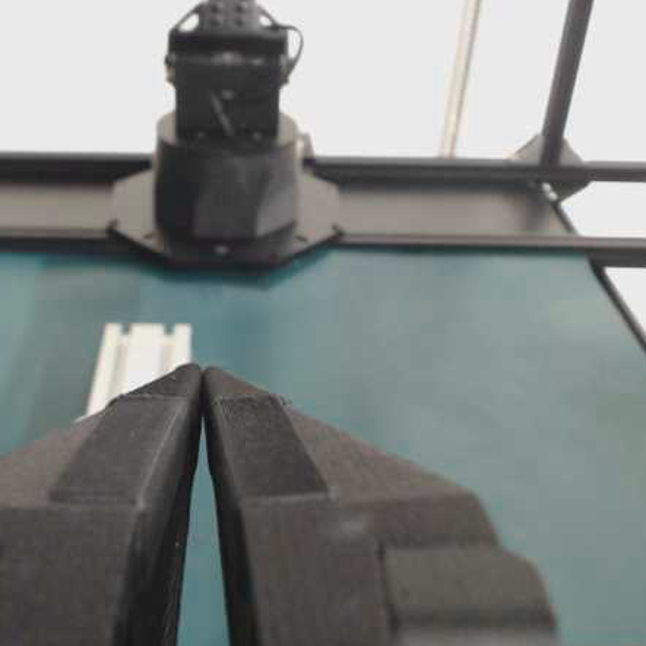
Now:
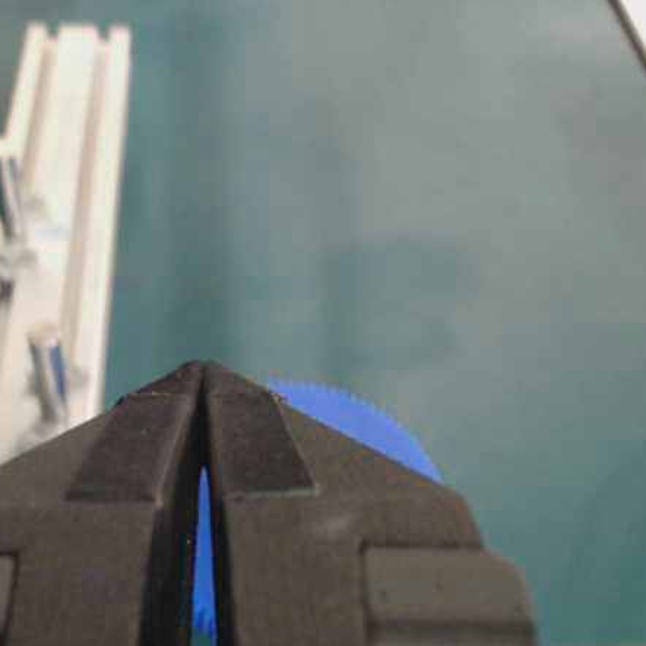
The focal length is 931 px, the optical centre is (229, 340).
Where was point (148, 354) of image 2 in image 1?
[209, 599]
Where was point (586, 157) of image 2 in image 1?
[594, 421]
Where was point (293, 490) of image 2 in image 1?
on the gripper
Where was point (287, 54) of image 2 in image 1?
[324, 342]
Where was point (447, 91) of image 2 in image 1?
[466, 369]
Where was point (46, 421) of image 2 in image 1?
out of view
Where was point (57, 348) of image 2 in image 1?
hidden
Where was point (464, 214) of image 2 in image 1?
[486, 473]
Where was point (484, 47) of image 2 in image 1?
[496, 331]
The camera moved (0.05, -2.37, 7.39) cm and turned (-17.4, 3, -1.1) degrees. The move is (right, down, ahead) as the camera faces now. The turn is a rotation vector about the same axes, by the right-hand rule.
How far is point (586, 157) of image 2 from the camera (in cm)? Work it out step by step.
Same point in image 1: (594, 421)
Lens distortion: small
Corrected for the turn = (594, 421) rotated by (17.4, -3, 1.1) degrees = (546, 143)
Parallax in x = 546 − 586 = -40 px
Pixels from centre = 546 − 229 = 317 px
Depth = (focal length × move right − pixels from centre × move ahead) ÷ parallax = (931 × 0.05 − 317 × 7.39) ÷ (-40) = (46.55 − 2342.63) ÷ (-40) = -2296.08 ÷ (-40) = 57.4 cm
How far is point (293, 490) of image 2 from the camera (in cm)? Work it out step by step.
Same point in image 1: it moves with the camera, so can't triangulate
Depth ≈ 10.1 cm
